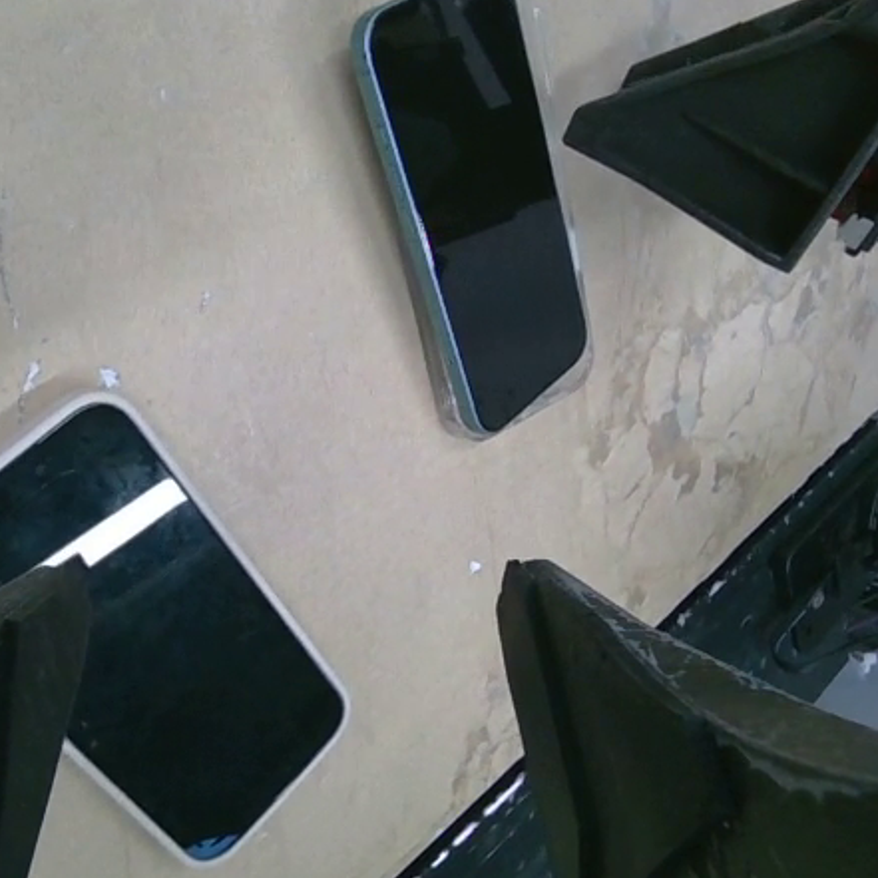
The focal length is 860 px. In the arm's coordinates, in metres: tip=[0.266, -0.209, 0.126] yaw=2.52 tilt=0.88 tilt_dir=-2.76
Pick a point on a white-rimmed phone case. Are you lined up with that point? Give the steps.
White-rimmed phone case: pixel (90, 399)
Spot straight below the gripper: (104, 488)
Gap right in the image ≈ -0.004 m
Gap up in the image ≈ 0.024 m
Image right, in the arm's axes = (cos(yaw), sin(yaw)) = (cos(2.52), sin(2.52)) = (-0.813, 0.582)
Image up, in the arm's axes = (-sin(yaw), cos(yaw)) = (-0.582, -0.813)
Move = gap right · image right + gap up · image up = -0.004 · (-0.813, 0.582) + 0.024 · (-0.582, -0.813) = (-0.011, -0.022) m
Target = tip + move = (0.266, -0.209) + (-0.011, -0.022) = (0.255, -0.231) m
Distance to move = √((-0.011)² + (-0.022)²) = 0.025 m
Lined up (within 0.02 m)? 0.025 ≥ 0.02, so no
